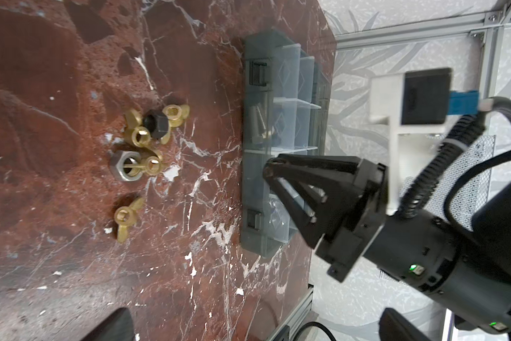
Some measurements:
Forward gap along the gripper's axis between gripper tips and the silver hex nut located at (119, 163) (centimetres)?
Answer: ~11.9 centimetres
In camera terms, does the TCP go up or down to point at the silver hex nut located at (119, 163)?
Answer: Up
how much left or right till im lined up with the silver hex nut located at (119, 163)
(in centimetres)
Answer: 11.1 centimetres left
